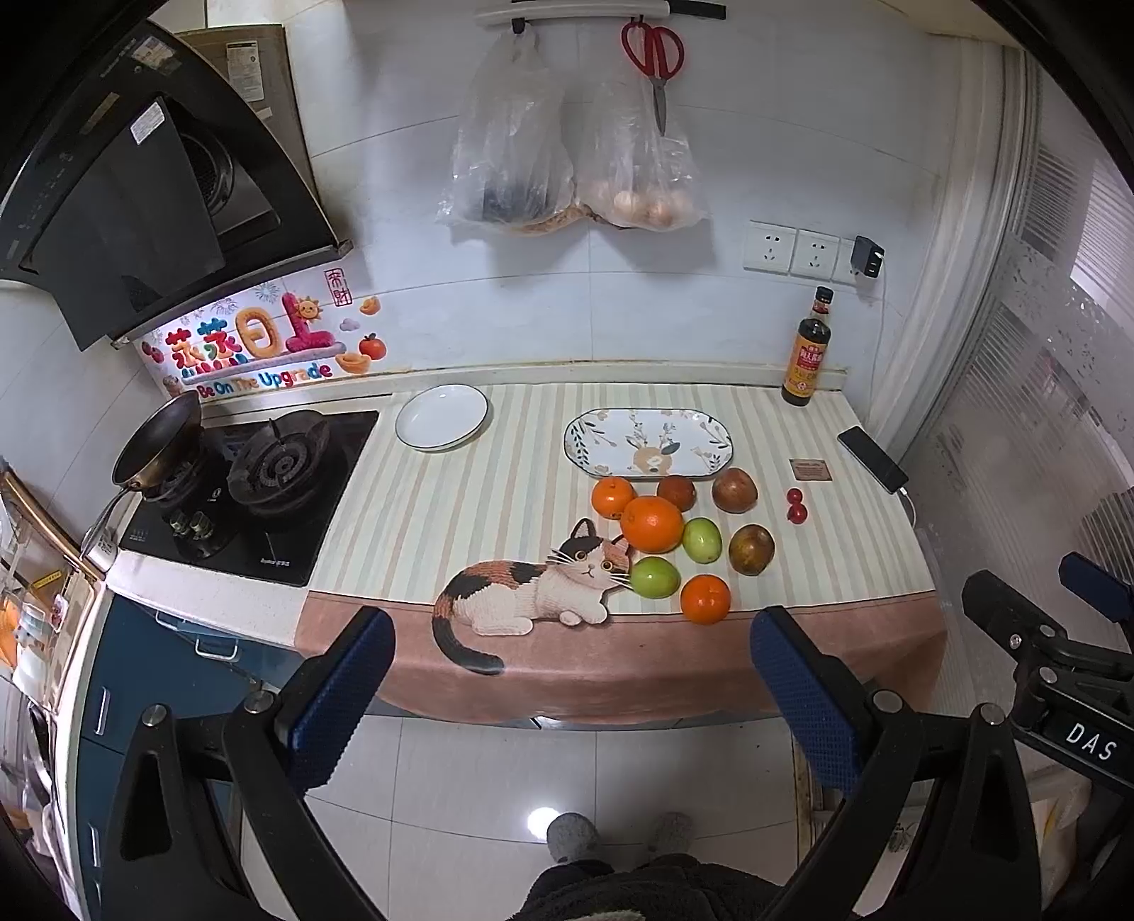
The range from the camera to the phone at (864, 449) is 27 in.
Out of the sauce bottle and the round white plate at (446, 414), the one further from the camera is the round white plate.
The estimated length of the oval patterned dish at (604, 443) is 11 in.
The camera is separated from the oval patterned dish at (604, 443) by 28 in.
